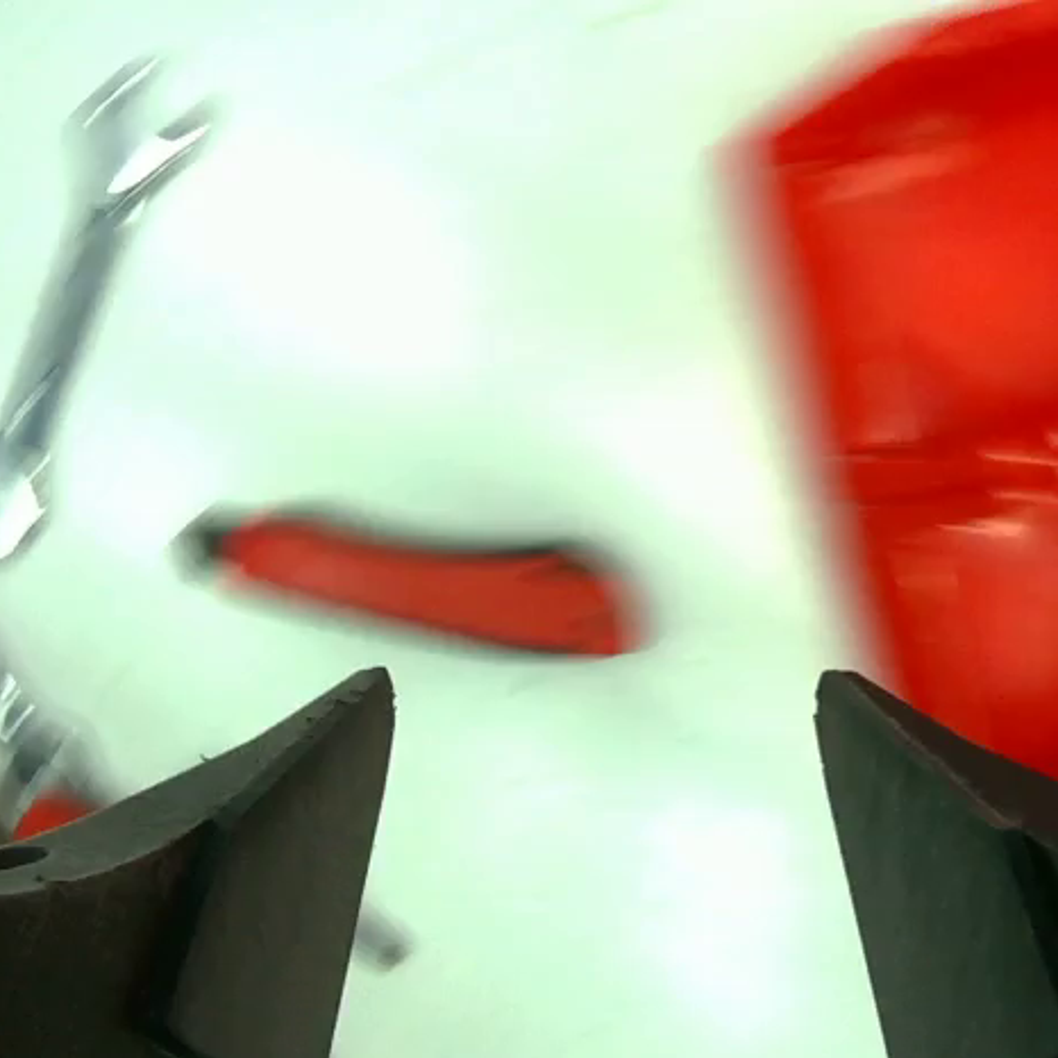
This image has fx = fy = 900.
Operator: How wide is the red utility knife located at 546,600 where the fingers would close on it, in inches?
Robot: 1.1 inches
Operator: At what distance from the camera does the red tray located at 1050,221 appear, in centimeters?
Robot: 29.5 centimeters
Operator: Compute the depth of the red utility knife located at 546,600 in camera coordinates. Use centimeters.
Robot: 29.2 centimeters
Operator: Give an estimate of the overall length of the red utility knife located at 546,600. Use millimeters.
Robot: 155 millimeters
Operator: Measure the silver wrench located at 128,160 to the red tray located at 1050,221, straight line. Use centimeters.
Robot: 30.9 centimeters
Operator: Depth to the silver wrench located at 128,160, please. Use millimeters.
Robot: 296 millimeters
